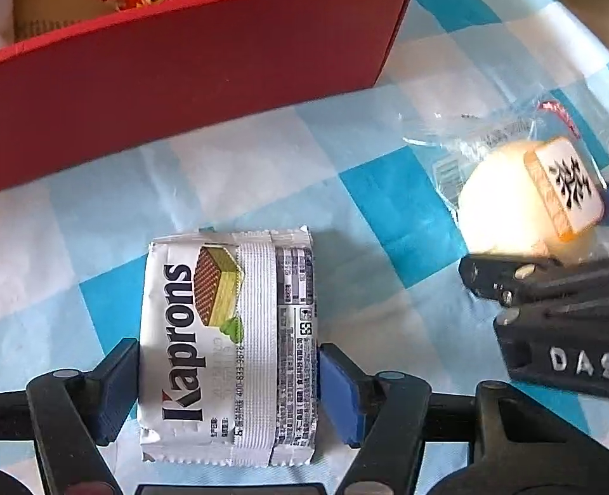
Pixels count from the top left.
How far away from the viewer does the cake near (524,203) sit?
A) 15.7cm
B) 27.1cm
A
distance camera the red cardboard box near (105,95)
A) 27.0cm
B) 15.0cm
B
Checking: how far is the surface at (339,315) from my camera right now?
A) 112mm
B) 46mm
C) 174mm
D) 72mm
C
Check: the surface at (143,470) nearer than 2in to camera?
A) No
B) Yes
A
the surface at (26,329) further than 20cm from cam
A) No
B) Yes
A
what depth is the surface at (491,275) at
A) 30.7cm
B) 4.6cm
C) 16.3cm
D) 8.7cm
C
